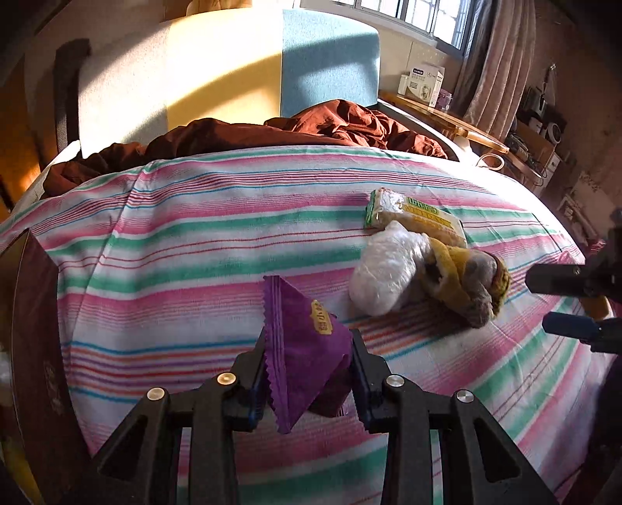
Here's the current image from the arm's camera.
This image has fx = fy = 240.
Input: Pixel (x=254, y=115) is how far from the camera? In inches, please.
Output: ~25.3 inches
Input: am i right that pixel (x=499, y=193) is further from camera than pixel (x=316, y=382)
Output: yes
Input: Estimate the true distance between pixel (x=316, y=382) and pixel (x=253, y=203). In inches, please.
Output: ~6.6 inches
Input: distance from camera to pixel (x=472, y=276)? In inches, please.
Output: ~4.8 inches
